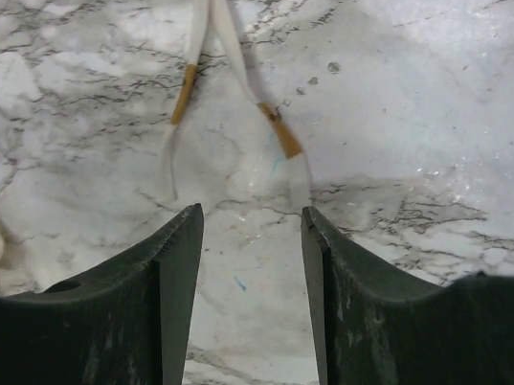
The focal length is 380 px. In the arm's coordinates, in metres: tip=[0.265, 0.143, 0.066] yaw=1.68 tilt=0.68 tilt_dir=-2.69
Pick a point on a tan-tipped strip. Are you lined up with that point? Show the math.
Tan-tipped strip: at (288, 142)
Going straight down, the gripper lands at: (280, 180)
Error right in the image ≈ 0.004 m
Error up in the image ≈ 0.022 m
Image right, in the arm's axes = (cos(yaw), sin(yaw)) = (cos(1.68), sin(1.68)) = (-0.109, 0.994)
Image up, in the arm's axes = (-sin(yaw), cos(yaw)) = (-0.994, -0.109)
Move = error right × image right + error up × image up = 0.004 × (-0.109, 0.994) + 0.022 × (-0.994, -0.109) = (-0.022, 0.002) m
New position = tip + move = (0.265, 0.143) + (-0.022, 0.002) = (0.243, 0.145) m
Distance to move = √((-0.022)² + 0.002²) = 0.022 m
Lined up (within 0.02 m)? 0.022 ≥ 0.02, so no
